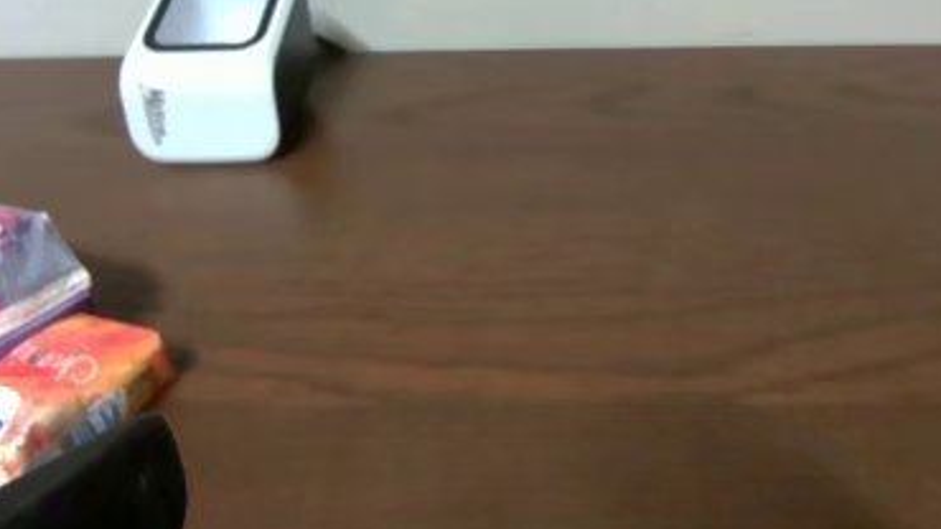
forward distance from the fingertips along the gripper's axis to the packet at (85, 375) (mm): 167
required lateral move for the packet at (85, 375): left
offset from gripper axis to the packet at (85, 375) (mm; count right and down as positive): [-181, 114]
